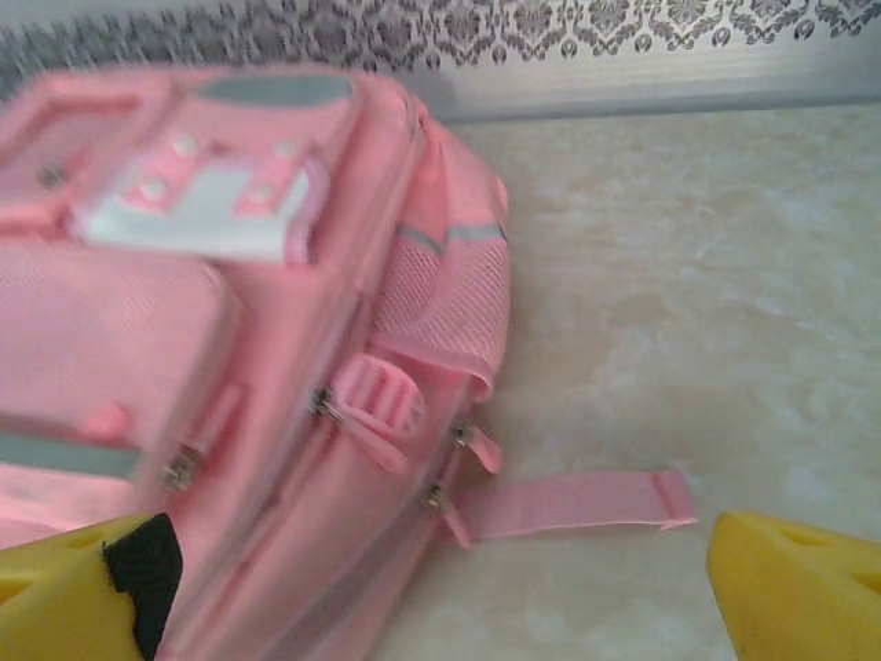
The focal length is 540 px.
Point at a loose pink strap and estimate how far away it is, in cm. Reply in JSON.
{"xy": [578, 503], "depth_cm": 25.3}
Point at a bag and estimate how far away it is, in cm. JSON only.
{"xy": [207, 344], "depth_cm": 19.8}
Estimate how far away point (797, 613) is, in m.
0.07
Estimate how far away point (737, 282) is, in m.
0.32
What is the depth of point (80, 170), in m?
0.29
